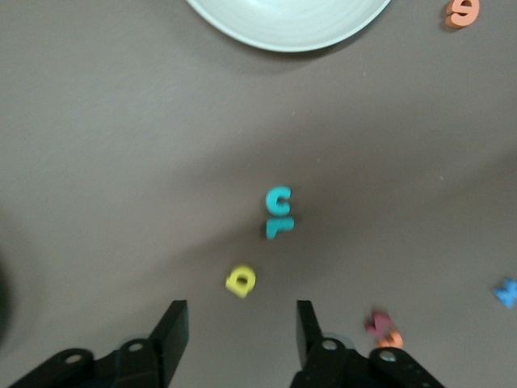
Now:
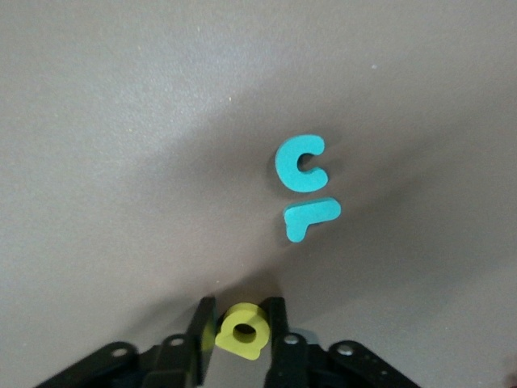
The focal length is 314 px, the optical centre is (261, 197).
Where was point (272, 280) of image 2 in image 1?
[255, 255]
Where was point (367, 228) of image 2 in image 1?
[305, 235]
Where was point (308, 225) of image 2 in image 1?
[277, 230]
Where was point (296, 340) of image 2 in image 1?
on the gripper
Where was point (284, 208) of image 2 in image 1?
[267, 220]
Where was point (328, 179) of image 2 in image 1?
[290, 210]
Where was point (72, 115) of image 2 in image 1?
[169, 160]
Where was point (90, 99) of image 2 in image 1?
[180, 154]
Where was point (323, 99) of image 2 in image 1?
[293, 172]
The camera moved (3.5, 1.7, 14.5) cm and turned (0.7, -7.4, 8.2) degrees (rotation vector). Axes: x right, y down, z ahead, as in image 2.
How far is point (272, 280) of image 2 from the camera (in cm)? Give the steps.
In image 1: (255, 255)
Lens distortion: small
Corrected for the turn = (255, 255) rotated by (-0.7, 7.4, -8.2) degrees = (304, 257)
Shift in x = 304 - 272 = 32 px
Pixels from centre = 304 - 261 = 43 px
Depth = (focal length * move right - pixels from centre * move ahead) / shift = (314 * 3.5 - 43 * 14.5) / 32 = (1099 - 623.5) / 32 = 475.5 / 32 = 14.9 cm
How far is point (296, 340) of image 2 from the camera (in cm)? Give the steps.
In image 1: it moves with the camera, so can't triangulate
Depth by eye: about 11.6 cm
